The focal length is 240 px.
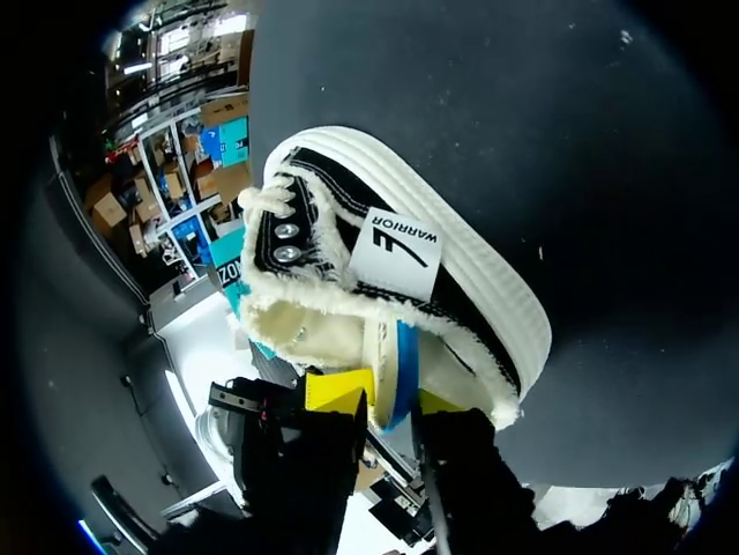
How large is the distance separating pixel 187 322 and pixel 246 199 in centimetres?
411.2

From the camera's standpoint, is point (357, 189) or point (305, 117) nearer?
point (357, 189)

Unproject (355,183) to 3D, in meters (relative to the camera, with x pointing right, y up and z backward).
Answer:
(-0.016, 0.061, -0.122)

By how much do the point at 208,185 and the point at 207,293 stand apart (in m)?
1.85

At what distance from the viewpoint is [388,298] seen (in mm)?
93

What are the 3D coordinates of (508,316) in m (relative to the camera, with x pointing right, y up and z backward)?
(0.054, -0.009, -0.096)

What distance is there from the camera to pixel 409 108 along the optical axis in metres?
0.11

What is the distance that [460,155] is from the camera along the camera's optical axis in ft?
0.34

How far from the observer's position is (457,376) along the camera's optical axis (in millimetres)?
102

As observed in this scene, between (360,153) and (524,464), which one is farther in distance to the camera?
(524,464)

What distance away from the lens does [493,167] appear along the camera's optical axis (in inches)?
3.66

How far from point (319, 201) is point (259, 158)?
358 mm

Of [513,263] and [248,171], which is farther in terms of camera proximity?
[248,171]

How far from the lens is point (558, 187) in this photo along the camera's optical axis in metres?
0.07

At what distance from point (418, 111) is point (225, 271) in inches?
19.37

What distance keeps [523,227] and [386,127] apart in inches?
3.97

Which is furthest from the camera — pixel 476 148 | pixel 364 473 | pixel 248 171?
pixel 364 473

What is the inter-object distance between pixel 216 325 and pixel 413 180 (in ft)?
12.89

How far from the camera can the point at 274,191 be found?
0.12 m

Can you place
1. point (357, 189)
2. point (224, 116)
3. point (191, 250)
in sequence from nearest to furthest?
point (357, 189)
point (224, 116)
point (191, 250)

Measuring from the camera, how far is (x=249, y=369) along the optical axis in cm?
292.2

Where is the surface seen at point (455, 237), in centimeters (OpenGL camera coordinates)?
(3.4, 2.7, -11.1)

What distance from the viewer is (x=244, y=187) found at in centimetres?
127.9
